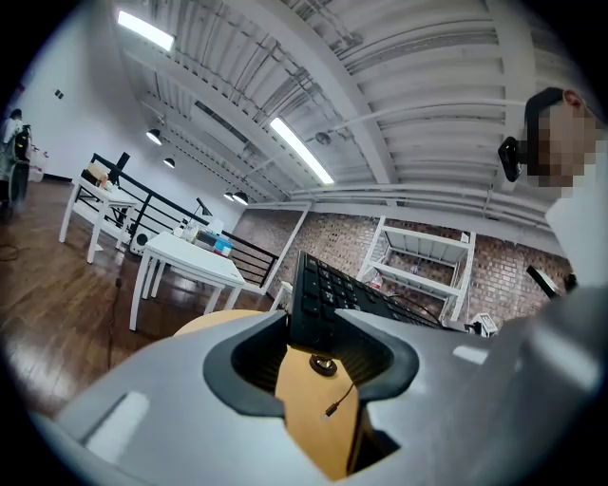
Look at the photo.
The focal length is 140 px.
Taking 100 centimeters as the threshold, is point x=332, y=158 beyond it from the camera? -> yep
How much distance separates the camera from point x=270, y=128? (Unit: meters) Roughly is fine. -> about 2.26 meters
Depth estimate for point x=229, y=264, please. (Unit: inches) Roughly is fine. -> about 56 inches
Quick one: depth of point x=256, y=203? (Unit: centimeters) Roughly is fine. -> about 540 centimeters
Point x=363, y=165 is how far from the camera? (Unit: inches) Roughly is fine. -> about 87 inches
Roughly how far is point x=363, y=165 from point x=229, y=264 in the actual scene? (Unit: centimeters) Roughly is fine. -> about 250 centimeters
